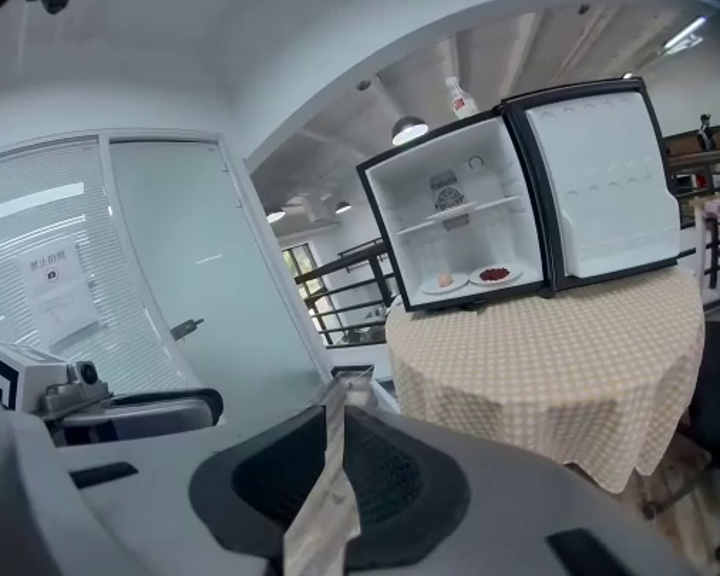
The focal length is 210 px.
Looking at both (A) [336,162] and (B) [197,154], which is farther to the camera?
(A) [336,162]

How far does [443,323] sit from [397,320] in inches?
7.05

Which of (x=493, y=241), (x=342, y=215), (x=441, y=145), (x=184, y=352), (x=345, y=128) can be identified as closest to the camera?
(x=441, y=145)

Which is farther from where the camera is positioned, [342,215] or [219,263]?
[342,215]

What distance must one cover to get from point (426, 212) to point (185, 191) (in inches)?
62.73

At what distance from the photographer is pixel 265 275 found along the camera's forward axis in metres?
1.68

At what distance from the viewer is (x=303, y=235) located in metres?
3.98

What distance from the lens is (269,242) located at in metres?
1.70

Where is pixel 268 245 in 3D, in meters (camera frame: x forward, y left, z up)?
(1.692, 0.765, 0.369)

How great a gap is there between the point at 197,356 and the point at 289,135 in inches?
73.53

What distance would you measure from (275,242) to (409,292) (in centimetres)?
146.8

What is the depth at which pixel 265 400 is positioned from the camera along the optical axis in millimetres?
1391

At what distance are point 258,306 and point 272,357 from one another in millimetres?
426

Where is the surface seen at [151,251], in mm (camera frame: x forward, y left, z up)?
(941, 1237, 246)

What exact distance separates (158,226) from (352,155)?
3.58 meters

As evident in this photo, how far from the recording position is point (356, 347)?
80.13 inches

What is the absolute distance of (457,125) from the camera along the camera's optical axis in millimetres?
453

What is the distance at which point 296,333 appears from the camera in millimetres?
1826

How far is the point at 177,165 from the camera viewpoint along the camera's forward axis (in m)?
1.14

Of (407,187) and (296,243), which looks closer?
(407,187)

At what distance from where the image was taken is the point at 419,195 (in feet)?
2.43

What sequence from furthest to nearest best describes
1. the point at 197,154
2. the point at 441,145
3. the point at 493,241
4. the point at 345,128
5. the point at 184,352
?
1. the point at 345,128
2. the point at 197,154
3. the point at 184,352
4. the point at 493,241
5. the point at 441,145

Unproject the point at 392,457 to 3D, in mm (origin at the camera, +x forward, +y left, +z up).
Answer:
(65, -13, -61)
